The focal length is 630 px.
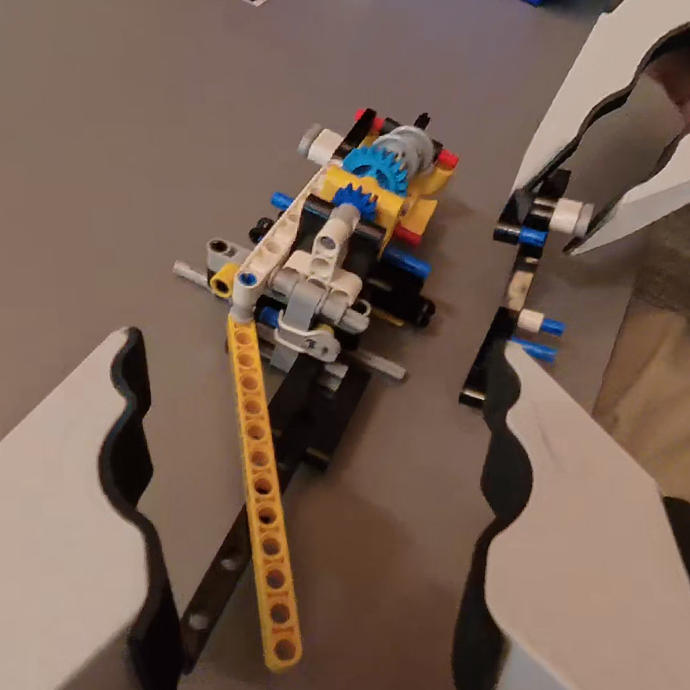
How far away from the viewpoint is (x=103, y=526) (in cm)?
8.0

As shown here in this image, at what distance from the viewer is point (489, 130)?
13.37 inches

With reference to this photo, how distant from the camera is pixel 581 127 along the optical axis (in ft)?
0.746

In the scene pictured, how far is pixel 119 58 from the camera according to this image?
0.294 meters

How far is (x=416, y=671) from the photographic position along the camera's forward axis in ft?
0.531

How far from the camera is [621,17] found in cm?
22.5
